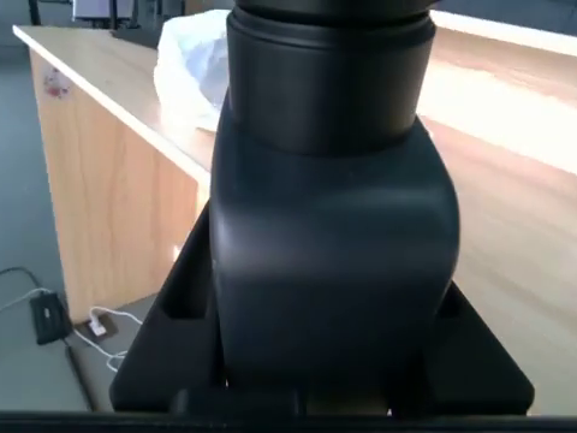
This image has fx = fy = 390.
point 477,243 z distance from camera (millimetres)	379
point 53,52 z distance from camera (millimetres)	713
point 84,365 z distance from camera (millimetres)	1313
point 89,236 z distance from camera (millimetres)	1291
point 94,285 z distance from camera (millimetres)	1405
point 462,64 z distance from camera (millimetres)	689
